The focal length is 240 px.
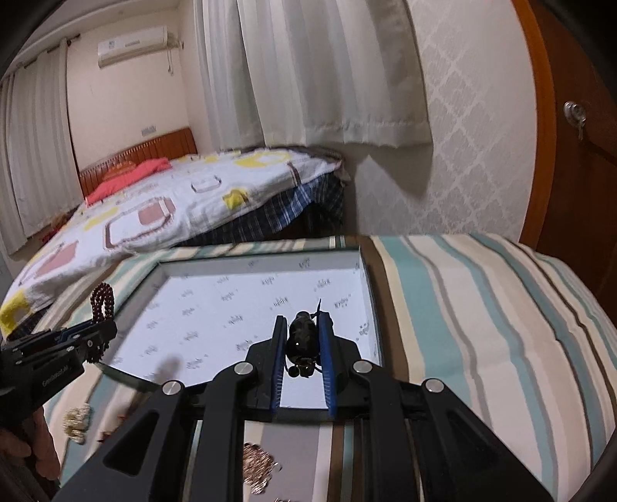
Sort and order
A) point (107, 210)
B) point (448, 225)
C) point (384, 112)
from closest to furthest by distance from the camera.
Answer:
point (384, 112) → point (448, 225) → point (107, 210)

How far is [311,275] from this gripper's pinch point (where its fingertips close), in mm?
193

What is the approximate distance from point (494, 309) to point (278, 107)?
1069mm

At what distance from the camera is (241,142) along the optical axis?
1.167m

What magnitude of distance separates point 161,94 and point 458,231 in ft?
9.815

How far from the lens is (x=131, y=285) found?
363 millimetres

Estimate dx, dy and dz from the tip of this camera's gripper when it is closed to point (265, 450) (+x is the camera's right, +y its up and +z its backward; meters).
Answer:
(-0.029, -0.110, -0.014)

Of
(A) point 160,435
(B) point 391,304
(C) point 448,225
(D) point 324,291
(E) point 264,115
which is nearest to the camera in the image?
(A) point 160,435

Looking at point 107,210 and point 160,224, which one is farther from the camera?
point 107,210

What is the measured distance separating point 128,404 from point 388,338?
28.8 cm

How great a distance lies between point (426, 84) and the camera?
0.475 metres

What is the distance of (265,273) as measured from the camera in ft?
1.107

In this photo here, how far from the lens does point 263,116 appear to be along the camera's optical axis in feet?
3.362

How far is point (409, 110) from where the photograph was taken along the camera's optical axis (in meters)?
0.521

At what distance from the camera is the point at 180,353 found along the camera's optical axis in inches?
9.16

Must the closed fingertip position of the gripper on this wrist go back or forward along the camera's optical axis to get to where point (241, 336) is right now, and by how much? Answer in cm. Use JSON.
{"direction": "forward", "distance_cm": 11.8}

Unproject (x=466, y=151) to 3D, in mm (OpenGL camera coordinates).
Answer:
(478, 329, -501)

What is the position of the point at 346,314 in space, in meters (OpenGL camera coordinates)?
(0.051, -0.055, -0.255)

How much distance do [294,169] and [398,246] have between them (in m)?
0.562

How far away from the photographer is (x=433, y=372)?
0.175 m

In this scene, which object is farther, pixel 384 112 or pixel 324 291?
pixel 384 112

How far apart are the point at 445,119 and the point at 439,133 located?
5.0 cm

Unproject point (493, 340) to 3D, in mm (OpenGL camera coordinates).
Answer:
(206, -80, -181)

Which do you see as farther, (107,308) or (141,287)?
(141,287)

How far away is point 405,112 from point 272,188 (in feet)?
1.628

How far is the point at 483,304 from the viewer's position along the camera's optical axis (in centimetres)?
22.4

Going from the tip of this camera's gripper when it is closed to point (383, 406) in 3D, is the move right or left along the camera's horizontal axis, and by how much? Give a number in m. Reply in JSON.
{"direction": "right", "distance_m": 0.022}
